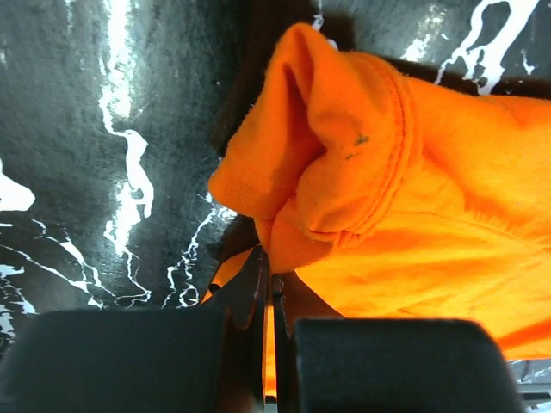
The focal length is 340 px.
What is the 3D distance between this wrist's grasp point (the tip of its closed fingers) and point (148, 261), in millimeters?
70

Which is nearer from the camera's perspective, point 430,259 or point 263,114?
point 263,114

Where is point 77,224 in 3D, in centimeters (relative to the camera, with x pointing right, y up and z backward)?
(-8.9, -0.6, -14.8)

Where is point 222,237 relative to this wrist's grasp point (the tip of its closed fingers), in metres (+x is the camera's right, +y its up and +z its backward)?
(-0.025, 0.006, -0.017)

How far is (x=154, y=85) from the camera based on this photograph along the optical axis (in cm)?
10.6

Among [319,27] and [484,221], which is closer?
[319,27]

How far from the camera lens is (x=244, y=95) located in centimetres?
11.2

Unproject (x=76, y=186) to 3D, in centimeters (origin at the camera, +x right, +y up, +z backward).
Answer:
(-8.0, 0.9, -13.3)

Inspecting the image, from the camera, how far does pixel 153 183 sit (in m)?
0.14

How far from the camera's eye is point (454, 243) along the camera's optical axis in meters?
0.17

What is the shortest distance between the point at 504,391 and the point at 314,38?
8.6 centimetres

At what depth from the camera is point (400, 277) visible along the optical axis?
0.610 ft

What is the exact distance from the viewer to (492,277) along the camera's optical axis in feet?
0.65

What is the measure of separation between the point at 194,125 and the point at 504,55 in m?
0.11

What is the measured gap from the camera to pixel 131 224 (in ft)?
0.50

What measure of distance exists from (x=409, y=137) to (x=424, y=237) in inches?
2.88

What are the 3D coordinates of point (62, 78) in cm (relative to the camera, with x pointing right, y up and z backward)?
(-6.6, 4.0, -10.2)

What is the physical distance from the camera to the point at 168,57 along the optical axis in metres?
0.10

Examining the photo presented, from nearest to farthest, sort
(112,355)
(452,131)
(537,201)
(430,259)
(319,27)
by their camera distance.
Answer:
(112,355), (319,27), (452,131), (537,201), (430,259)

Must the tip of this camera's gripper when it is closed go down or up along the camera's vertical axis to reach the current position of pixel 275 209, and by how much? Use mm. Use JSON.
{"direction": "up", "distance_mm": 19}

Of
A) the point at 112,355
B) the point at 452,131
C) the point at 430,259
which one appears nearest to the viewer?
the point at 112,355

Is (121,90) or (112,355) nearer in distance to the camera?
(112,355)

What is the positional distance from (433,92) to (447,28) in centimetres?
1.9

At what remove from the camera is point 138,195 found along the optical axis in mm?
140

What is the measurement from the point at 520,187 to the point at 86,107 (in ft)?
0.57

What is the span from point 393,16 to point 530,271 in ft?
0.59

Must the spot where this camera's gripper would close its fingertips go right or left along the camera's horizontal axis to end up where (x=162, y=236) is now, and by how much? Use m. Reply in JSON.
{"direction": "left", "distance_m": 0.053}
